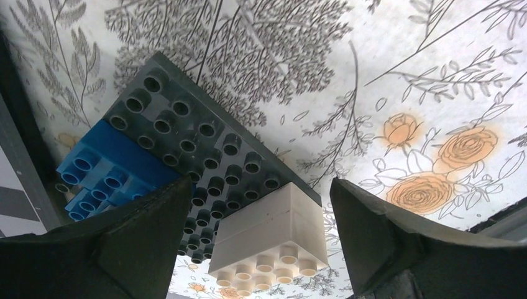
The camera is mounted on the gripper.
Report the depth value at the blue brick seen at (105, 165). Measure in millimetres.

130 mm

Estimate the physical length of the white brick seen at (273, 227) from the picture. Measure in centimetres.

7.1 cm

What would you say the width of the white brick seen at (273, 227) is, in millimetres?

49 mm

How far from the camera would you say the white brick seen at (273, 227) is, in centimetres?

13.8 cm

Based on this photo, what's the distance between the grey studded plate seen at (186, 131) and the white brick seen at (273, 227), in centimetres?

6.7 cm

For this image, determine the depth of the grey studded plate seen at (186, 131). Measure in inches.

5.4 in

